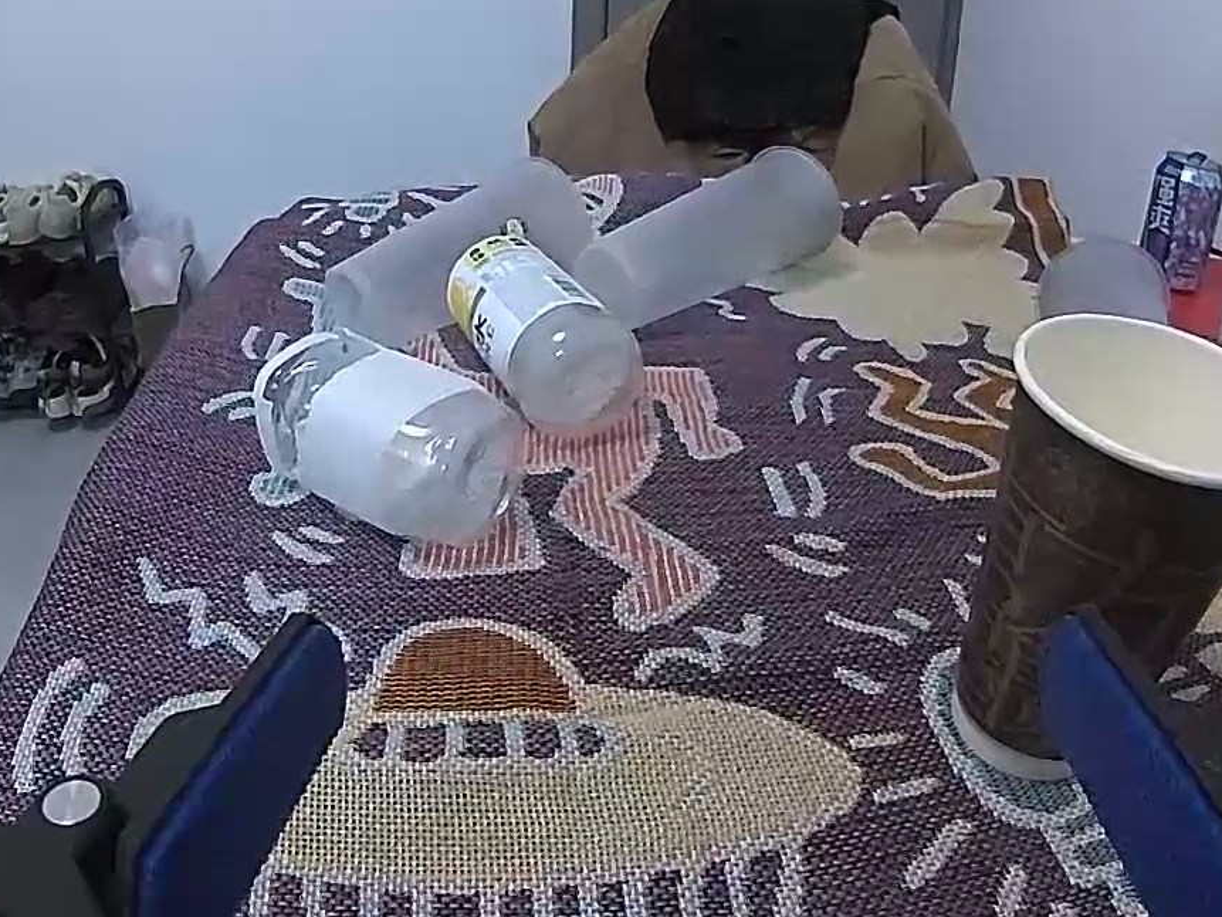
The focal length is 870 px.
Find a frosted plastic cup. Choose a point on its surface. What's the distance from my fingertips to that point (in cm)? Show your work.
Where the fingertips would meet: at (686, 602), depth ≈ 13.1 cm
Frosted plastic cup: at (747, 223), depth ≈ 57.6 cm
Forward = object depth - fingertip depth = 57.6 - 13.1 = 44.5 cm
Right of the fingertips ≈ 3.9 cm
Down from the fingertips ≈ -13.6 cm
Straight-line distance = sqrt(forward^2 + right^2 + down^2) = sqrt(44.5^2 + 3.9^2 + (-13.6)^2) = 46.7 cm
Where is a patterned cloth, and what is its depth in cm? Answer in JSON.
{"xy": [645, 896], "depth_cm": 21.6}
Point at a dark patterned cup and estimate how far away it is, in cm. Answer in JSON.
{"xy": [1079, 518], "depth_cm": 20.1}
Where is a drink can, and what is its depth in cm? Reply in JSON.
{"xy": [1188, 185], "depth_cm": 63.6}
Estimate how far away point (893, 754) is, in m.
0.266
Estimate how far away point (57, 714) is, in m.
0.223
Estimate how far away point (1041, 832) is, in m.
0.236
